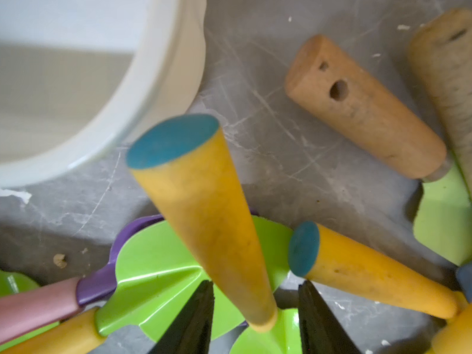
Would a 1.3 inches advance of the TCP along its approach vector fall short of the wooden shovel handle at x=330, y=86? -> no
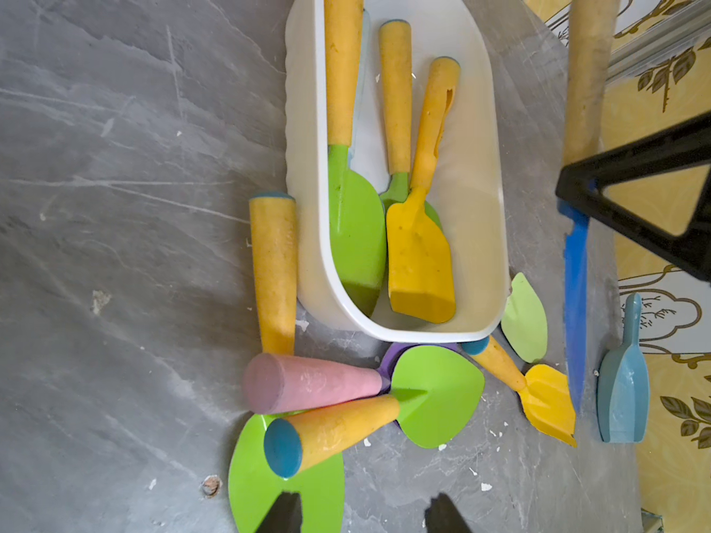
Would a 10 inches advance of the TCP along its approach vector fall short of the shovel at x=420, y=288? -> no
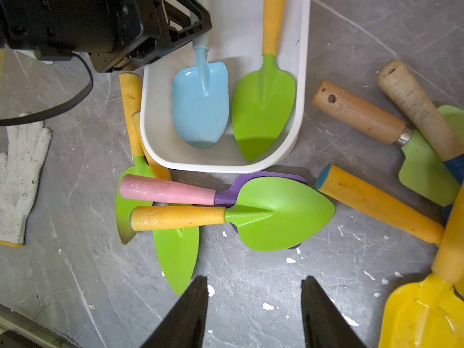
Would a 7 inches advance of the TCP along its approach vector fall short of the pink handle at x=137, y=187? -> no
